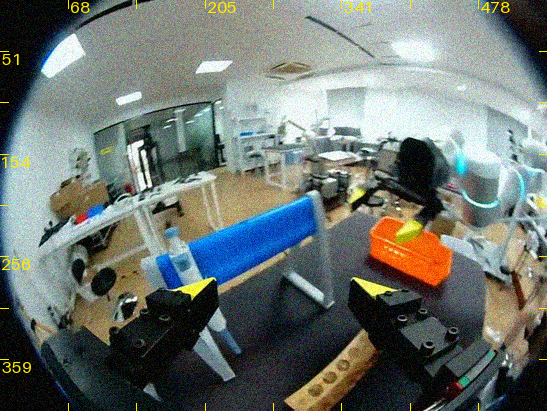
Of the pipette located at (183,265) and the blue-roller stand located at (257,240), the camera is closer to the pipette.
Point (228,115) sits 414 centimeters from the camera.
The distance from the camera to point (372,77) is 306 centimeters.
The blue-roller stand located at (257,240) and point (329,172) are 308 centimeters apart.
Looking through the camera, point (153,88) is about 260 centimeters away.
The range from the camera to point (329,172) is 310 centimeters.
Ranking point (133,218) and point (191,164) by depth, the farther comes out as point (191,164).
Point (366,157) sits 225 centimeters from the camera.
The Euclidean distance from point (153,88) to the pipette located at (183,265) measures 473 centimeters.
